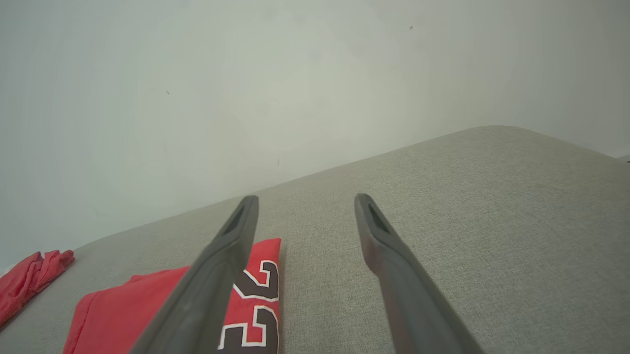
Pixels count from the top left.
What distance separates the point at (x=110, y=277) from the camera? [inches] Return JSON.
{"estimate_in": 13.9}

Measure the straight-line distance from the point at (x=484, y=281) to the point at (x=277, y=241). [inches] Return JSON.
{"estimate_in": 7.6}

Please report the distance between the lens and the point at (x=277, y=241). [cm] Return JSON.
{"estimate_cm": 26.3}

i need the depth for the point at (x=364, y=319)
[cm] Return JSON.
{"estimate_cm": 19.0}

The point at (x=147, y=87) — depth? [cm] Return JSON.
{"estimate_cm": 56.4}

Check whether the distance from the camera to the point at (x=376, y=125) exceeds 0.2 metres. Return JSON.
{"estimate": true}

